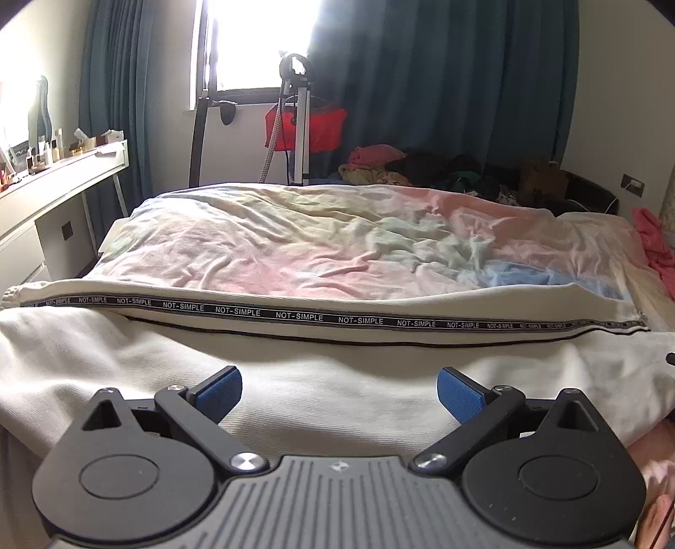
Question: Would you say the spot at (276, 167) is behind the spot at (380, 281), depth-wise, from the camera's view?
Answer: Yes

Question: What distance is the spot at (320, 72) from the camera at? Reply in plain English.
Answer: The camera is 4.8 feet from the spot at (320, 72).

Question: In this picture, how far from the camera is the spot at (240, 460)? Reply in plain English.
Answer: Roughly 0.2 feet.

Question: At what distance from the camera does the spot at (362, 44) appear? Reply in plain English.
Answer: 4.5 feet, roughly.

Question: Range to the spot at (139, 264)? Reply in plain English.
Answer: I'd estimate 1.3 feet.

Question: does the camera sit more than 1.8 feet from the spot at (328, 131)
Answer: Yes

